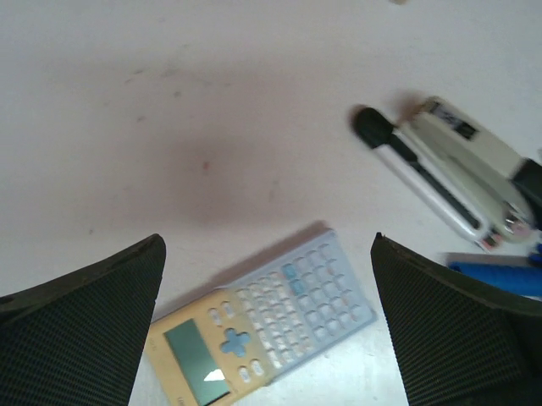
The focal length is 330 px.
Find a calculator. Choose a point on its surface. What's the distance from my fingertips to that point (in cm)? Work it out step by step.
Where the fingertips would meet: pixel (267, 242), depth ≈ 14.9 cm
Calculator: pixel (234, 340), depth ≈ 23.7 cm
Forward = object depth - fingertip depth = 23.7 - 14.9 = 8.8 cm
Right of the fingertips ≈ -2.5 cm
Down from the fingertips ≈ 8.1 cm
Straight-line distance = √(forward² + right² + down²) = √(8.8² + (-2.5)² + 8.1²) = 12.2 cm
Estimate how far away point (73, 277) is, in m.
0.095
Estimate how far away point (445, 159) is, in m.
0.270
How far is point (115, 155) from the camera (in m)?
0.254
